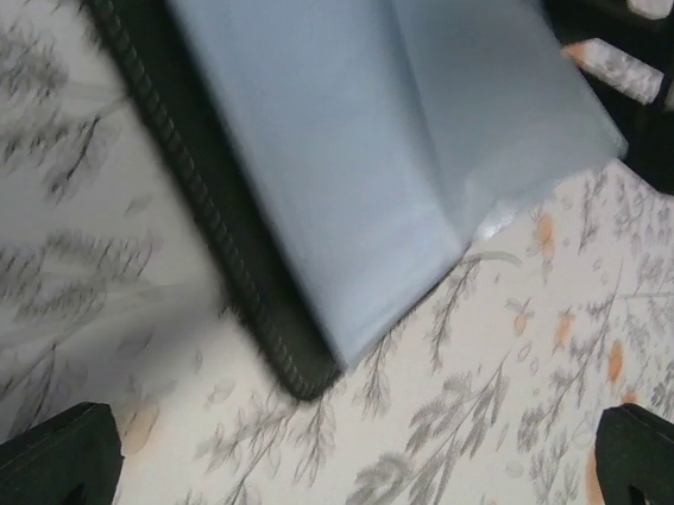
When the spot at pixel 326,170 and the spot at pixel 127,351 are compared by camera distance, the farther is the spot at pixel 326,170.
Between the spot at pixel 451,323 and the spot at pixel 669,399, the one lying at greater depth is the spot at pixel 669,399.
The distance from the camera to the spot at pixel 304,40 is 0.127m.
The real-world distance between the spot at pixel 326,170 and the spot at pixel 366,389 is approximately 0.063m.
